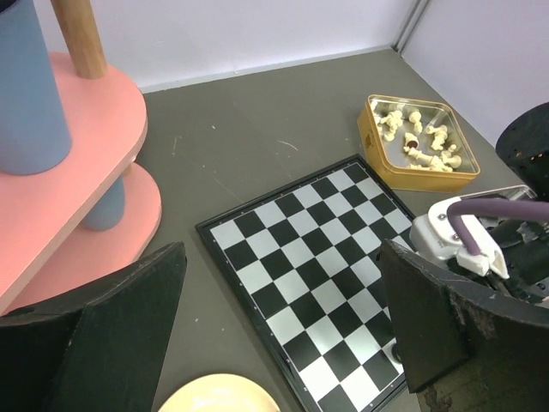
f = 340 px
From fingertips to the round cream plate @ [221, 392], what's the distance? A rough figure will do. The distance from the fingertips to the round cream plate @ [221, 392] is 29 cm.
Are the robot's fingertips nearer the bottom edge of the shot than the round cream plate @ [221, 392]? No.
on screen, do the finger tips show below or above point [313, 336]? In the shot, the finger tips are above point [313, 336].
